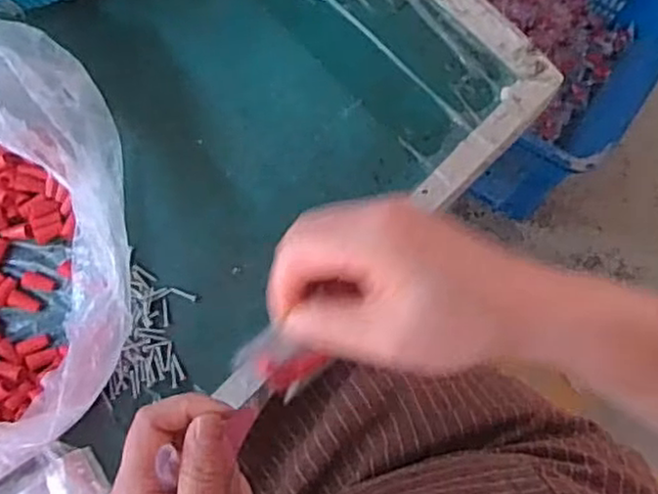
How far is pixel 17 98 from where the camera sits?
0.443m

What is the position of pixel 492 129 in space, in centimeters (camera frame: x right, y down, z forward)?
(11.6, -8.5, 51.6)

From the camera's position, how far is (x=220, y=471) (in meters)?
0.339

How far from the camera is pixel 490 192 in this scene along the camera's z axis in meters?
1.258

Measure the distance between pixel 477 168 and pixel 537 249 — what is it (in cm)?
79.3

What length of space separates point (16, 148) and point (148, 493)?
0.788ft

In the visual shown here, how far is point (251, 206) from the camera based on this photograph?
0.513m

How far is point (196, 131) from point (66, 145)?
0.099 metres

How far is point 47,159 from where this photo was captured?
0.448 meters

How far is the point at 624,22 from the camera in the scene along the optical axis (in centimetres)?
126.5

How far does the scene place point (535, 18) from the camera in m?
1.268

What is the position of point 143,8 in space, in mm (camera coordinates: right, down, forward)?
(-143, -182, 527)

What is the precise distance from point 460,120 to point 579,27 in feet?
2.910

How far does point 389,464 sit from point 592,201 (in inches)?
34.63

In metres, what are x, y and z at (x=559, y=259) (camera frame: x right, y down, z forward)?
(0.400, 0.023, 1.258)

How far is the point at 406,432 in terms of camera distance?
0.503m

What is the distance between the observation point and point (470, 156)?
51.5 centimetres

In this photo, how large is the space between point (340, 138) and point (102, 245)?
0.188 m
